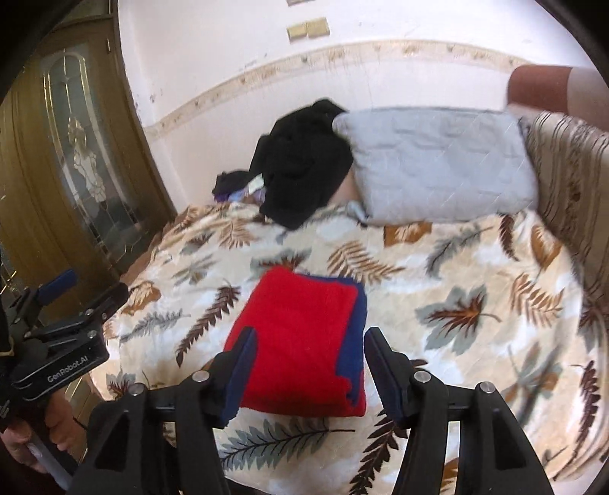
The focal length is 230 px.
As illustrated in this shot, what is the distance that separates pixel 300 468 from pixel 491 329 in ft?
1.129

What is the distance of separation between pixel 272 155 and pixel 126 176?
2.933ft

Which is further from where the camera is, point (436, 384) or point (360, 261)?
point (360, 261)

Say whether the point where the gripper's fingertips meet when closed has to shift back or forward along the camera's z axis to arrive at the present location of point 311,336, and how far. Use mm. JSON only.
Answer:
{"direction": "forward", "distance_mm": 175}

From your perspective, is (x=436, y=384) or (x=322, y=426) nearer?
(x=436, y=384)

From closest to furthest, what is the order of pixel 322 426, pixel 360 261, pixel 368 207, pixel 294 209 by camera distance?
pixel 322 426
pixel 360 261
pixel 368 207
pixel 294 209

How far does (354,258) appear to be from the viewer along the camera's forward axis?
0.504 metres

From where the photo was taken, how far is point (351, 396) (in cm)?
22.6

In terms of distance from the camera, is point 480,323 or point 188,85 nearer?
point 480,323

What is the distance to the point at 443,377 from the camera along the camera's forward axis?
0.832 feet

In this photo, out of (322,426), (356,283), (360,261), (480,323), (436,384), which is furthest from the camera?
(360,261)

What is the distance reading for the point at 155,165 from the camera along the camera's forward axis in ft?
3.554

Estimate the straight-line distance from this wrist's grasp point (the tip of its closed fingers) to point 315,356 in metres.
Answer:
0.164

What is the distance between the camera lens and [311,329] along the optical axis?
1.028 feet

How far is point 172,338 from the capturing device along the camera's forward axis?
40.5cm

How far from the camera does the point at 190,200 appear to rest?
132.7cm

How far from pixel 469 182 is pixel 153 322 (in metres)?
0.840

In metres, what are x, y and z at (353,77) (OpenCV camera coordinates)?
(0.178, -0.758, 0.683)

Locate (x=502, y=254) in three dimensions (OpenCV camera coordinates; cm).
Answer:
(43.1, -3.1, 38.4)

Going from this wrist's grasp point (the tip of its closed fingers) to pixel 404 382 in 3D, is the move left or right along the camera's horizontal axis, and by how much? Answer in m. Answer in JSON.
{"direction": "right", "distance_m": 0.035}

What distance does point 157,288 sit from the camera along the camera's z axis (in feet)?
1.802

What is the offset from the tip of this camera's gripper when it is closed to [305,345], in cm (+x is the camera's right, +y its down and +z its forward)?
(-0.5, 6.5, 16.4)

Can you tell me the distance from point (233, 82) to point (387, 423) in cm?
127.7

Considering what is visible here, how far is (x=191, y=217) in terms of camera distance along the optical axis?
83.0cm

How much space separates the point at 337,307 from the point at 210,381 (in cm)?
27.2

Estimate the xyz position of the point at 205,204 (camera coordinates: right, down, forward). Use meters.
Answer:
(-0.638, -0.393, 1.312)

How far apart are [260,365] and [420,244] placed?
1.365 ft
